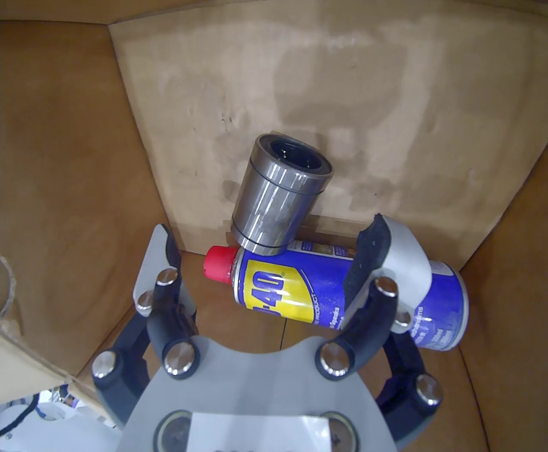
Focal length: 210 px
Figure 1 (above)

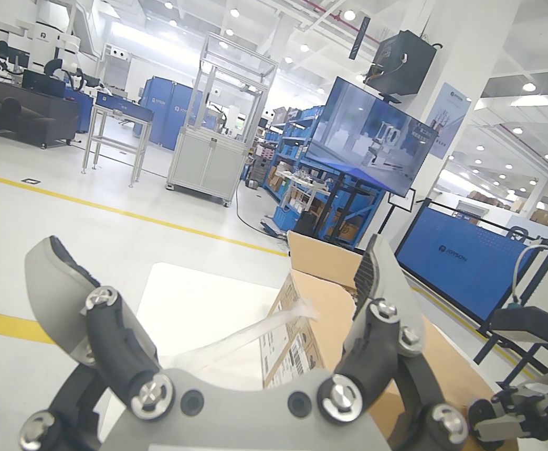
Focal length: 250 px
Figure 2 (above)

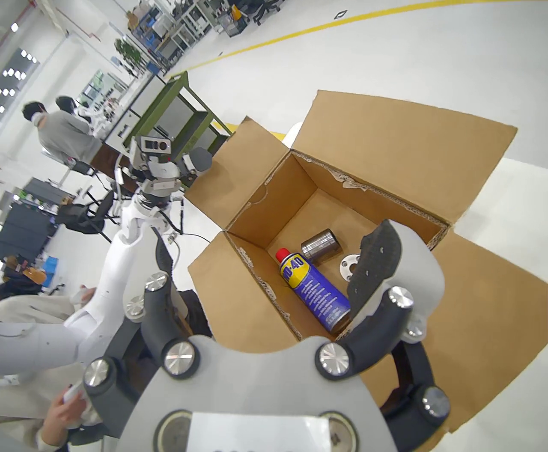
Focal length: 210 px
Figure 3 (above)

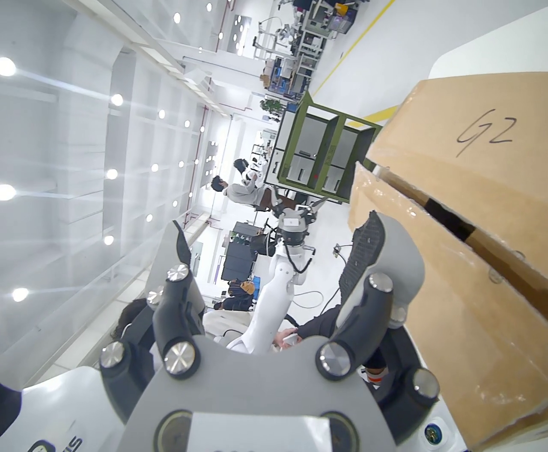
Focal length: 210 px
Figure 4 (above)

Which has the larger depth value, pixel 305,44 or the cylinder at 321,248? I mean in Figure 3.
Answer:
pixel 305,44
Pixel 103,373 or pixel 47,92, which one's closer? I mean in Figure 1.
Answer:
pixel 103,373
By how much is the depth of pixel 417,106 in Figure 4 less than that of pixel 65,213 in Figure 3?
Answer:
78.0 inches
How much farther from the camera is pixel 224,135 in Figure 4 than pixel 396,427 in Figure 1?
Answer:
225.9 inches
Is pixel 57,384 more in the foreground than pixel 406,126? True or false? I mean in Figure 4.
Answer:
false
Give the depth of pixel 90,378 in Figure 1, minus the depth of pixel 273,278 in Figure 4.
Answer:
-17.0 inches
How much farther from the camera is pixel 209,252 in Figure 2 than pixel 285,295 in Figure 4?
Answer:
63.0 inches
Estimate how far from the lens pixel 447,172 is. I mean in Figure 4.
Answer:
6.9 inches
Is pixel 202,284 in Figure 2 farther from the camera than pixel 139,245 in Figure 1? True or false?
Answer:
true
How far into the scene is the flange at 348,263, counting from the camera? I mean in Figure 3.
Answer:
15.9 inches
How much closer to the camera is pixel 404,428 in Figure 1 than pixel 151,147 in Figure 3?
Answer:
14.5 inches
